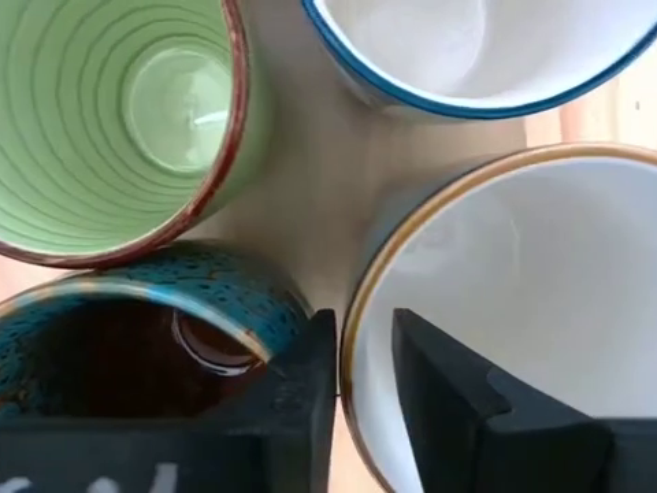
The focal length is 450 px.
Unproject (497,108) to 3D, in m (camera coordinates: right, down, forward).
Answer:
(0.039, -0.032, 0.103)

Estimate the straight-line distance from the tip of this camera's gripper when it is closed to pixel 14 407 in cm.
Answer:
11.1

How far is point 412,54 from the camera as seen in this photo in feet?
0.673

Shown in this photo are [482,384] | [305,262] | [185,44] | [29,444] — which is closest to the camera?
[29,444]

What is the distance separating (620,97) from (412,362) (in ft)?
0.773

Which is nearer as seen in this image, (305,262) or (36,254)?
(36,254)

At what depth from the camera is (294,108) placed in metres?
0.210

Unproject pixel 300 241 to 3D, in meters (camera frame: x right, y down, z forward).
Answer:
(-0.014, -0.002, 0.223)

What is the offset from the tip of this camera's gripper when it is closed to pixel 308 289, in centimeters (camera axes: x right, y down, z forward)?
(-2.0, 0.3, 11.8)

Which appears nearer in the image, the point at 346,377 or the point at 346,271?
the point at 346,377

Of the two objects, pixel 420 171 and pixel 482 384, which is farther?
pixel 420 171

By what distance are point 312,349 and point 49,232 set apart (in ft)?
0.271

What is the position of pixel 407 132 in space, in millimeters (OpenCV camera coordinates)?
(38, -55, 212)

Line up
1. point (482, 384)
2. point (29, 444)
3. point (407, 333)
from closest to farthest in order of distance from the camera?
point (29, 444) → point (482, 384) → point (407, 333)

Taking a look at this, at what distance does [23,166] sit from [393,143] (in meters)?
0.150

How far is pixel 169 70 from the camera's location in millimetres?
193

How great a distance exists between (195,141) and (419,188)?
107mm

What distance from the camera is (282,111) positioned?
210 mm

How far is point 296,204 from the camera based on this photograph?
8.63 inches

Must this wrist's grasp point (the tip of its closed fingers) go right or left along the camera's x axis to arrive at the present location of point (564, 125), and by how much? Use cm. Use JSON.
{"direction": "right", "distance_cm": 12.0}

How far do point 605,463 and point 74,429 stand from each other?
4.3cm

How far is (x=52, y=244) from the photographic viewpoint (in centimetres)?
11.2

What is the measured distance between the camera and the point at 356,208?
0.720ft

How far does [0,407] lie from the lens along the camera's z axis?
12.7 centimetres

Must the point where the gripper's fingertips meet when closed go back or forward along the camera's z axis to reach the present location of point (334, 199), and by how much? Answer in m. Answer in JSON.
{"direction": "forward", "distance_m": 0.109}

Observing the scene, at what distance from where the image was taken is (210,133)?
0.200m

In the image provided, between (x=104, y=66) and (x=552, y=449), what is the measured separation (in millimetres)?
187
